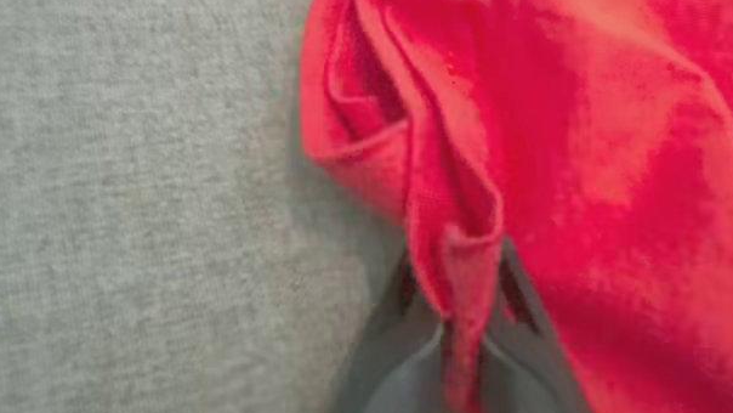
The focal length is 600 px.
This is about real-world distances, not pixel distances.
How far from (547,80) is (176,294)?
0.068m

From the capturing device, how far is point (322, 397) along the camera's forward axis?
89 mm

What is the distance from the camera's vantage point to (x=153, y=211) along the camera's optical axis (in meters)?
0.094

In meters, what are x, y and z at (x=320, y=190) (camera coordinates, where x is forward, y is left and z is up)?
(0.102, 0.007, 0.003)

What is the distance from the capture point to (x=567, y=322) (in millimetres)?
94

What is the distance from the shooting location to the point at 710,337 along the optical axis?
8.3cm

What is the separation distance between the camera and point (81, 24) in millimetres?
104

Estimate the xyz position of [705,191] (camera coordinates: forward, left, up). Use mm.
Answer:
(90, -55, 3)

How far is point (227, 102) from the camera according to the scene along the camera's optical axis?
0.342 feet

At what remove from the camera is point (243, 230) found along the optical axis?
9.6 centimetres

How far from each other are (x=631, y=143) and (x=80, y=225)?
0.087 meters

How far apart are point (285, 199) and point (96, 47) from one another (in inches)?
1.57

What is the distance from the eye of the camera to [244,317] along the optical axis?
92mm

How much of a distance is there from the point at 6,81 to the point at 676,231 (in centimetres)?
10.7

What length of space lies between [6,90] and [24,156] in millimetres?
12

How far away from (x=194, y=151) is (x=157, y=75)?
15 mm

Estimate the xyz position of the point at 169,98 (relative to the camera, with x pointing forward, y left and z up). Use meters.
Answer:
(0.102, 0.032, 0.018)

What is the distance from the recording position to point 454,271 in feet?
0.282
